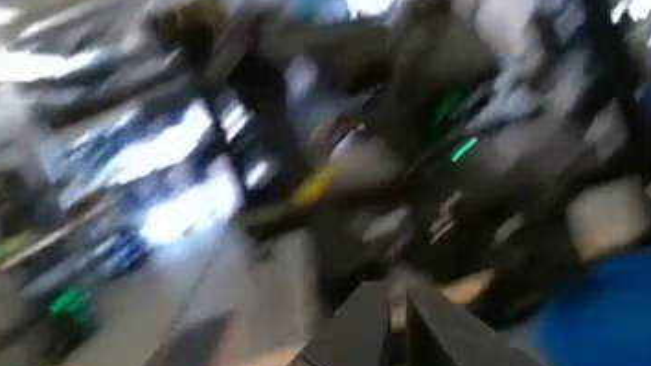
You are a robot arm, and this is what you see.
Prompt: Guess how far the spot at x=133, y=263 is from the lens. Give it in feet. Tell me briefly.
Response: The depth is 14ft.

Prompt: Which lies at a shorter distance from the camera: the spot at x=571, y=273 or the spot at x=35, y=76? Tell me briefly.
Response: Should be the spot at x=571, y=273.

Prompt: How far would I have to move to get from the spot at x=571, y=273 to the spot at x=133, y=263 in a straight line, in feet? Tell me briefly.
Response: I get 13ft.

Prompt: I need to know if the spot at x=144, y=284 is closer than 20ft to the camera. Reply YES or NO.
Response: YES

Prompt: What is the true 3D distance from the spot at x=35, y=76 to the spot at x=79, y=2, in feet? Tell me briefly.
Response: It comes to 2ft.

